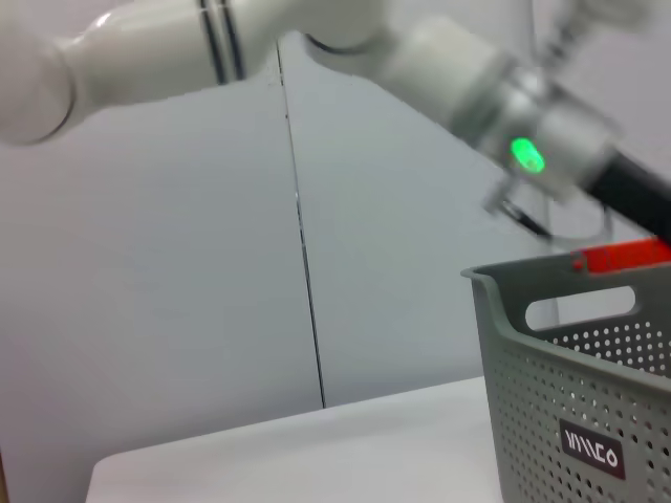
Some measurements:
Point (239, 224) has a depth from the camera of 33.2 inches.
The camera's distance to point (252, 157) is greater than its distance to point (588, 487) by 17.8 inches.
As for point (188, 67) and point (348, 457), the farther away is point (348, 457).
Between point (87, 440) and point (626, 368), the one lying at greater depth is point (87, 440).
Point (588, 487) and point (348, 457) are 12.3 inches apart.
